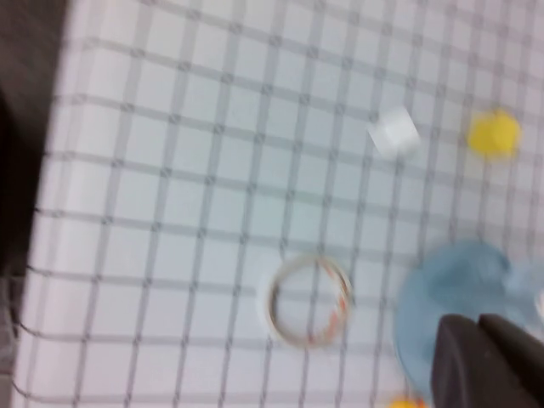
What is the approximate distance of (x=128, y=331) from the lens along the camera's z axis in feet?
1.41

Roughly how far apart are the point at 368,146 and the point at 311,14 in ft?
0.47

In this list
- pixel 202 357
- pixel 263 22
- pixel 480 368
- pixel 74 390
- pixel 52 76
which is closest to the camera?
pixel 480 368

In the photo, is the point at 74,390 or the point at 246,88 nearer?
the point at 74,390

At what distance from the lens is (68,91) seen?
430 mm

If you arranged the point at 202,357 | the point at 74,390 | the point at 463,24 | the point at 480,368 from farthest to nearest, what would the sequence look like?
the point at 463,24, the point at 202,357, the point at 74,390, the point at 480,368

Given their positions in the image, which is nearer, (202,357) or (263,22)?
(202,357)

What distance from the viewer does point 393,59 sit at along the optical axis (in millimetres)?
552

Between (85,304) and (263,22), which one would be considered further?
(263,22)

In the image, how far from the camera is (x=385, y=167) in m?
0.54

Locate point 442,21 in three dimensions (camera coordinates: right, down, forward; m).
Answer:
(0.198, -0.212, 0.581)

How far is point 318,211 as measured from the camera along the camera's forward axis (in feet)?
1.67

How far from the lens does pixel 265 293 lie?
0.47m

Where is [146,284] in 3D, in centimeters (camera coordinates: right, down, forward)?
(-10.1, 6.3, 43.7)

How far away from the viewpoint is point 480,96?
599 mm

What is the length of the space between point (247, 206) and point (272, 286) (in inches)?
3.04

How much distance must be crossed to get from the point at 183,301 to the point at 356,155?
228 millimetres

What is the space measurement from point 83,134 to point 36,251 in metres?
0.10

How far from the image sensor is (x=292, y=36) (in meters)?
0.51

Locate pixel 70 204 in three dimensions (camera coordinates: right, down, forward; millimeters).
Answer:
(-158, -5, 419)

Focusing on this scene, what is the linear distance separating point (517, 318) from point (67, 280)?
16.64 inches

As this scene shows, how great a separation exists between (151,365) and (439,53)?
445mm

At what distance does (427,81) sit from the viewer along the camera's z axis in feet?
1.87
